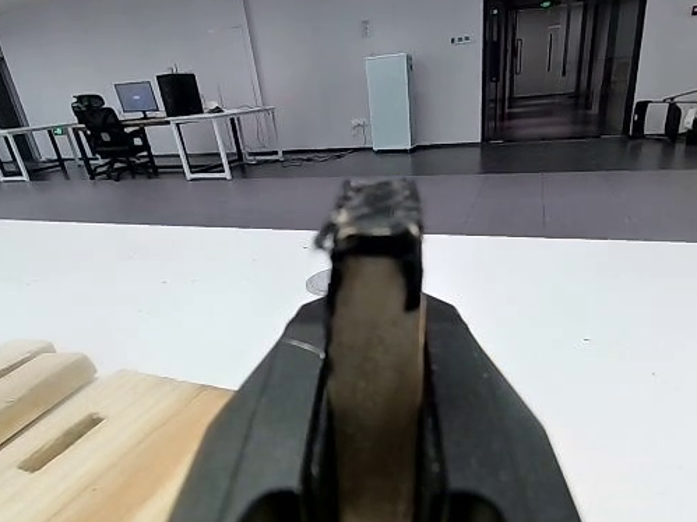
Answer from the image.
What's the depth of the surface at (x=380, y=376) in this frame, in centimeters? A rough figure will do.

approx. 6 cm

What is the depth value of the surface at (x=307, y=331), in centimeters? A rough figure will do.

approx. 7 cm

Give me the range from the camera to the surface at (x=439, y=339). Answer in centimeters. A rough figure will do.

approx. 7 cm

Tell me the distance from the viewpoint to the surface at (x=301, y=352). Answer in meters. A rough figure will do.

approx. 0.07 m

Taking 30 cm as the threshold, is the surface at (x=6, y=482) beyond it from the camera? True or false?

false

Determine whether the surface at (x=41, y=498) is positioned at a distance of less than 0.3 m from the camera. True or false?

true

